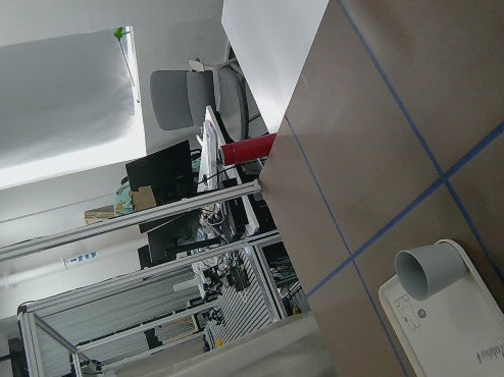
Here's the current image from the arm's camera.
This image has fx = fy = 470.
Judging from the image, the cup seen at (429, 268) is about 3.8 inches long.
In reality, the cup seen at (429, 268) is 2.6 inches wide.
